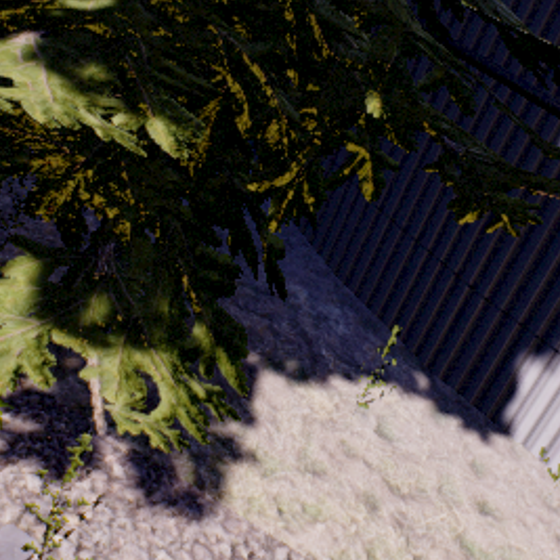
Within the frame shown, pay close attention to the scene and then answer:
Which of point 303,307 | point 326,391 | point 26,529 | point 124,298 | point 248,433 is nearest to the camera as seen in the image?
point 26,529

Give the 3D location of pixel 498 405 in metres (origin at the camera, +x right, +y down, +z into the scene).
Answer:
(2.02, 1.12, 6.19)

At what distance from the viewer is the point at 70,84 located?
12.1 ft

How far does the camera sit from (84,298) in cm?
448

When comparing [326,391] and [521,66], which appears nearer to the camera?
[521,66]

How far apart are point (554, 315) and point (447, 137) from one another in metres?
1.78

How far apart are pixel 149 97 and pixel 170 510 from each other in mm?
2506

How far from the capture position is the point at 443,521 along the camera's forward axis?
519 centimetres

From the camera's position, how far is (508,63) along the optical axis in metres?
5.39

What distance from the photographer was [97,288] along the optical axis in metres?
4.56

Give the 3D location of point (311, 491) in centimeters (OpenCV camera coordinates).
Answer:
(26, 143, 504)

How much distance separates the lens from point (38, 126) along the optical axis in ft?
16.6

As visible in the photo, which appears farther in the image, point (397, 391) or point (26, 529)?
point (397, 391)

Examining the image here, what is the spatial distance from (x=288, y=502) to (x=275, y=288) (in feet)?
6.85

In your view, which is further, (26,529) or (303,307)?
(303,307)

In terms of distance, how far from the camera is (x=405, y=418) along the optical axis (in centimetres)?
594

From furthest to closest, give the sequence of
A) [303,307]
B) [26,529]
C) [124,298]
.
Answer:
[303,307], [124,298], [26,529]

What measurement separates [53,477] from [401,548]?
2.31 metres

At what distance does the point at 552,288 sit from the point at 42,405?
156 inches

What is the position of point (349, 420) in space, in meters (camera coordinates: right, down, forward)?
(0.60, 1.10, 5.71)

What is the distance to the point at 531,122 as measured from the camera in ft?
17.5

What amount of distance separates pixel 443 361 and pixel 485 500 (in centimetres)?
136

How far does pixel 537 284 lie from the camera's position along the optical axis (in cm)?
563
